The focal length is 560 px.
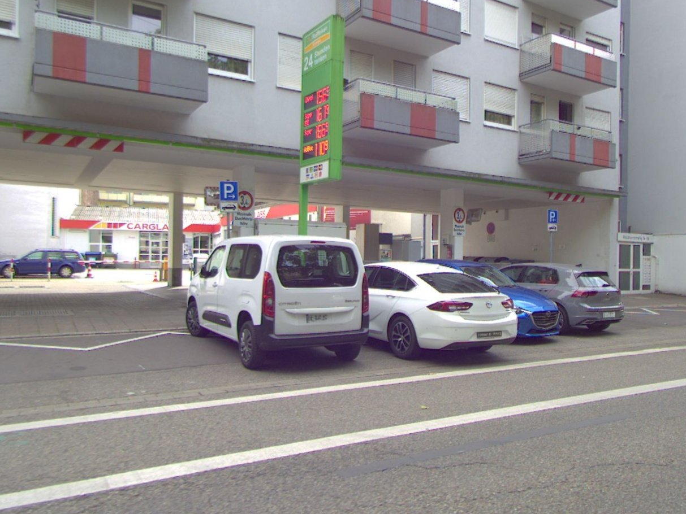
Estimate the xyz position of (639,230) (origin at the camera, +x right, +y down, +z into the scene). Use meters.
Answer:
(12.59, -1.10, 23.48)

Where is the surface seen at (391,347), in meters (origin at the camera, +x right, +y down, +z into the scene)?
(0.79, 1.43, 9.08)

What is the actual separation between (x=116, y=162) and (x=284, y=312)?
1120 cm

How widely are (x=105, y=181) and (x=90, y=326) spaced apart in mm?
12030

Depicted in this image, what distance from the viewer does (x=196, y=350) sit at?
8579 mm

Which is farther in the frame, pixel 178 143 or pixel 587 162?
pixel 587 162

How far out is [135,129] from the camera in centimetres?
1260

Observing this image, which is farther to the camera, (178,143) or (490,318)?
(178,143)

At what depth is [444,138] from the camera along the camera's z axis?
1655 centimetres

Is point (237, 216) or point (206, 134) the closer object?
point (206, 134)

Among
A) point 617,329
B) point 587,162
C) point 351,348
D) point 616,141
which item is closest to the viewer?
point 351,348

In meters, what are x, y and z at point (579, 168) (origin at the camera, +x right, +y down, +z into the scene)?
(9.11, -3.27, 21.37)

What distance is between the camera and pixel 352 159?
15698 mm

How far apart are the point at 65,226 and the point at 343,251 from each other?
1932 inches

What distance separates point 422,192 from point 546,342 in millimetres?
13321

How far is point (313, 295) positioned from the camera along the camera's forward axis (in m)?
7.72

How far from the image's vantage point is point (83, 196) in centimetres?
6556

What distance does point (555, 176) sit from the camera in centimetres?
2076

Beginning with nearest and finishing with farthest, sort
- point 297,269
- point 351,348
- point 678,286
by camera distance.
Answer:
point 297,269 → point 351,348 → point 678,286

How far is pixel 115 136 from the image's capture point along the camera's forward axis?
12708mm

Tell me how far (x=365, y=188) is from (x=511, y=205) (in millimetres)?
8502

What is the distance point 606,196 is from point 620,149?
380 centimetres

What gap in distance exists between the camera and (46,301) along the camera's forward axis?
1274 centimetres
